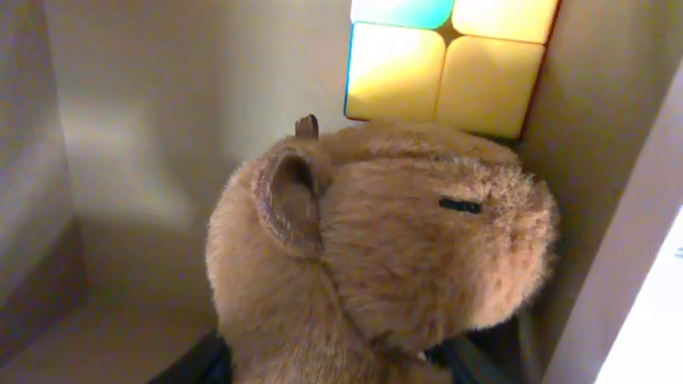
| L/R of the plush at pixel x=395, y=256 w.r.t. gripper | Right. |
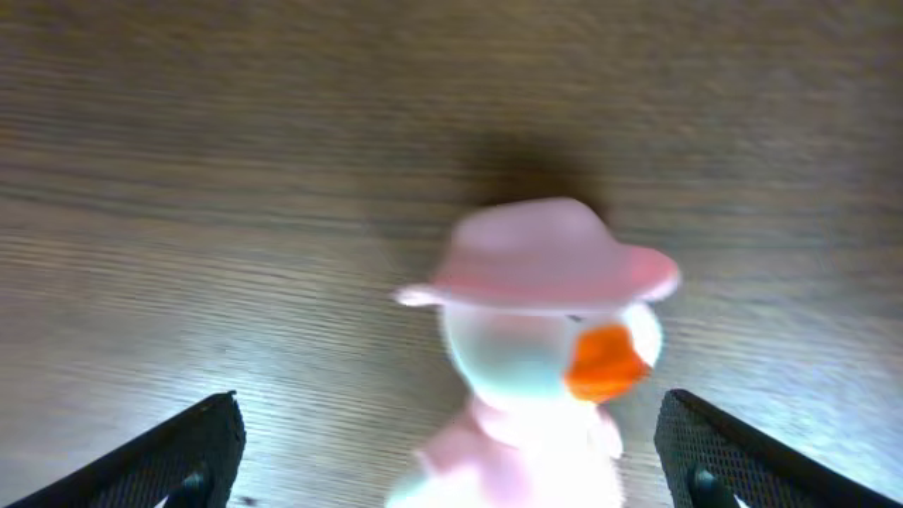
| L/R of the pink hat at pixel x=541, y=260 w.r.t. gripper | Right. |
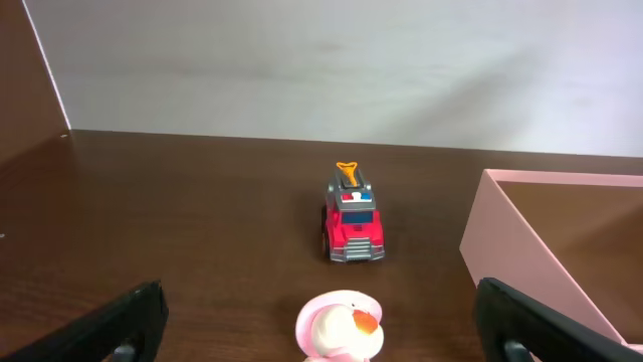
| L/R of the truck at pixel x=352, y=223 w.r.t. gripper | Right. |
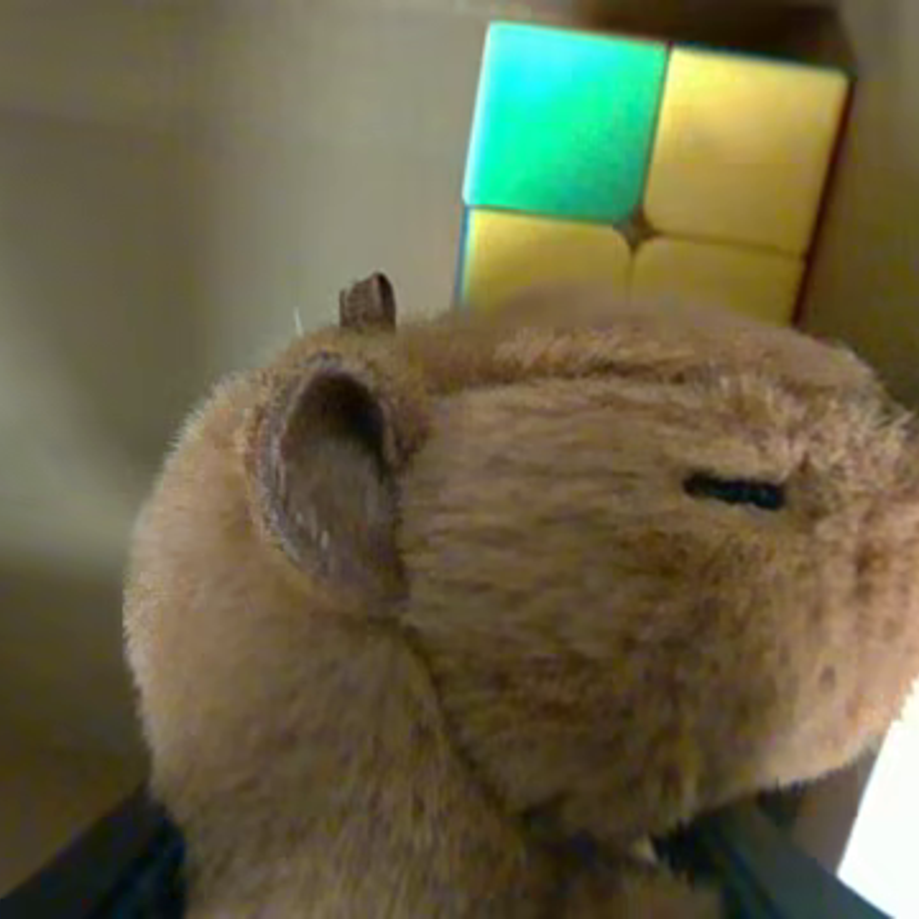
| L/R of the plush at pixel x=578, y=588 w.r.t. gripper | Right. |
